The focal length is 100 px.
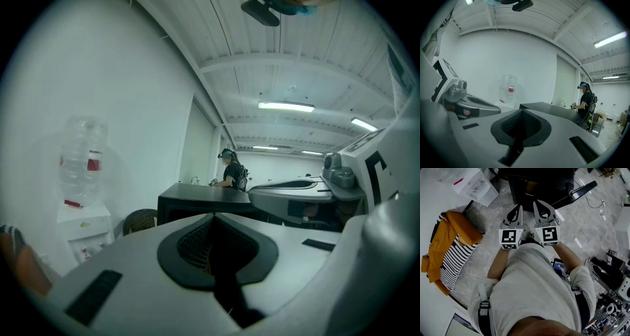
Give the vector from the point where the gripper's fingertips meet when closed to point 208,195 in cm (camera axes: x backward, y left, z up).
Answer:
(-23.7, 1.6, -5.2)

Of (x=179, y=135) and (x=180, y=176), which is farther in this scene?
(x=180, y=176)

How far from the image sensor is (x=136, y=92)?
64.0 centimetres

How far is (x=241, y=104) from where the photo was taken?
2.123 metres

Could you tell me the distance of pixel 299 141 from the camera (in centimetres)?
322.0

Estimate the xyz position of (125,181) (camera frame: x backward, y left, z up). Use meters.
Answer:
(-0.697, 0.729, -0.129)

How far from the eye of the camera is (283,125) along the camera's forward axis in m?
2.312

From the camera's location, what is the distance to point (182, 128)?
132.2cm

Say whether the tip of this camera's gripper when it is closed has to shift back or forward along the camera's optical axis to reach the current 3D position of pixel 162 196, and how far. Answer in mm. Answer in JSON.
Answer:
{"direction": "forward", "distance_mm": 144}

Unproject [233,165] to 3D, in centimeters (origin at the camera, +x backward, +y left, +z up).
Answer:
(-144.5, -33.8, 2.2)

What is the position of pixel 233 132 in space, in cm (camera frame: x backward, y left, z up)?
(-367.4, -88.2, 133.0)

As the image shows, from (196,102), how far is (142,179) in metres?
1.761

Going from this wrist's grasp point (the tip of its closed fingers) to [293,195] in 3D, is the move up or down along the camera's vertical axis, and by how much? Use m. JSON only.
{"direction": "up", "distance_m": 0.025}

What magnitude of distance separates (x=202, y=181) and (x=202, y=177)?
0.401ft

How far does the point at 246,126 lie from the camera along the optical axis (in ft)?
10.196

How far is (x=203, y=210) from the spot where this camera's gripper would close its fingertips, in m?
0.180

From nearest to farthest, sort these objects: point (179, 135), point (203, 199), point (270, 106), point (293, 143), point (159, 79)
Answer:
1. point (203, 199)
2. point (159, 79)
3. point (179, 135)
4. point (270, 106)
5. point (293, 143)

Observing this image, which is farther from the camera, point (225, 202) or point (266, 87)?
point (266, 87)

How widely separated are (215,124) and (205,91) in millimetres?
1070

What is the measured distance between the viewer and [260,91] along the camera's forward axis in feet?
5.150

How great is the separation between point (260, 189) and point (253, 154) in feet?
14.913

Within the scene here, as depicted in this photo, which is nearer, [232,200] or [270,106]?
[232,200]

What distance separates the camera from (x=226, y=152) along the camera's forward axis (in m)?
1.492

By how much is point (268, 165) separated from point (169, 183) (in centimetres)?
411.7

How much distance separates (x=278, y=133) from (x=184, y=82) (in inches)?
135.26

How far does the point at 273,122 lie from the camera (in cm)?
237.5

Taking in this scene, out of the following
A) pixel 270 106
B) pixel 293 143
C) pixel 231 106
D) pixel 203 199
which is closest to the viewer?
pixel 203 199
